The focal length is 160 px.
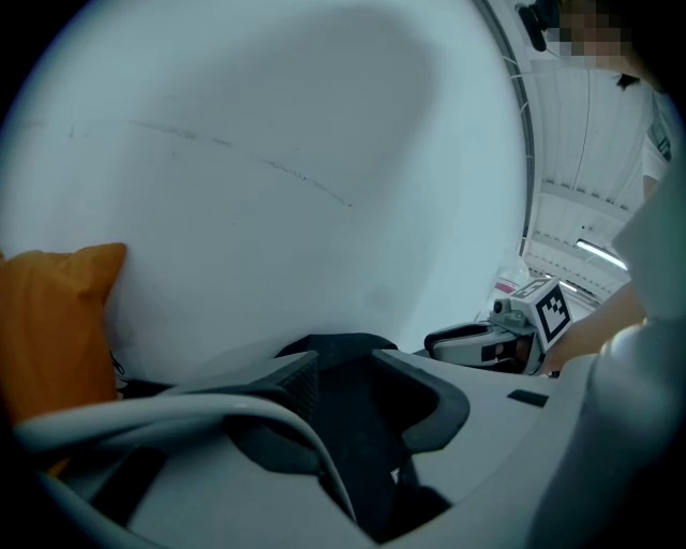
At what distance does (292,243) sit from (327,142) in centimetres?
11.2

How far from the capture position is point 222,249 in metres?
0.125

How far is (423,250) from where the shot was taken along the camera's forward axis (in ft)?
0.972

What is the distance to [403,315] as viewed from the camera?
0.354 meters

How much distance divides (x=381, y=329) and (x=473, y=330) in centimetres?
17.6

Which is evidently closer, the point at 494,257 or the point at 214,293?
the point at 214,293

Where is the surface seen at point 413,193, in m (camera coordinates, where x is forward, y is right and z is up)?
(0.225, 0.108, 0.125)

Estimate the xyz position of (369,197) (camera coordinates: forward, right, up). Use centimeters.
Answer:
(18.9, 3.2, 9.4)

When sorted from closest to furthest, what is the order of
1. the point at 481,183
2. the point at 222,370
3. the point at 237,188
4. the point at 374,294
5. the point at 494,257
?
the point at 237,188 → the point at 222,370 → the point at 374,294 → the point at 481,183 → the point at 494,257

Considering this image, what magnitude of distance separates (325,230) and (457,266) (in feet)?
1.452

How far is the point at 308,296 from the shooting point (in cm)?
19.5

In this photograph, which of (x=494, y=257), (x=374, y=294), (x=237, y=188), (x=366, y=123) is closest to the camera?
(x=237, y=188)

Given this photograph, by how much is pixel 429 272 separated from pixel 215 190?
1.270 ft

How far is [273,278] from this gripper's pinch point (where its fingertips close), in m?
0.109

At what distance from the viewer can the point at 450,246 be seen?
0.357m

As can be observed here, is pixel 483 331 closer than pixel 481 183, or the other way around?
pixel 483 331

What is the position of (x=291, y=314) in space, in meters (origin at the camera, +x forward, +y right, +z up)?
(0.191, -0.065, -0.051)

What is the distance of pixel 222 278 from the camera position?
0.134 meters

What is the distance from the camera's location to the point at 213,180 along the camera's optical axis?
0.101 metres

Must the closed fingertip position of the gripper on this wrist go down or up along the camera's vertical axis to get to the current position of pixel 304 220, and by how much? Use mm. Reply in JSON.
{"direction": "up", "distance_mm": 108}

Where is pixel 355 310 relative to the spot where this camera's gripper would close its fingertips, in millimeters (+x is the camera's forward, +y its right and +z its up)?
(144, 11, -6)

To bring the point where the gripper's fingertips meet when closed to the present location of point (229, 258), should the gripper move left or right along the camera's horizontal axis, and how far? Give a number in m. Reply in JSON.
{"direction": "left", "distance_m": 0.114}

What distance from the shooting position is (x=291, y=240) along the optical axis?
6.27 inches

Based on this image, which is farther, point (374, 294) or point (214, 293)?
point (374, 294)

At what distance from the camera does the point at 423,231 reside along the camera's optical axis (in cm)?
27.4

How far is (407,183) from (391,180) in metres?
0.035
